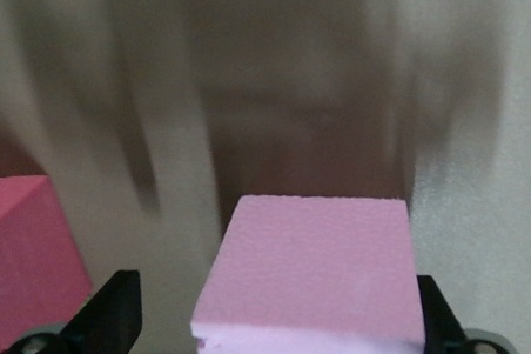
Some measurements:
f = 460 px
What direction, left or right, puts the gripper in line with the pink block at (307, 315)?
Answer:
Right.
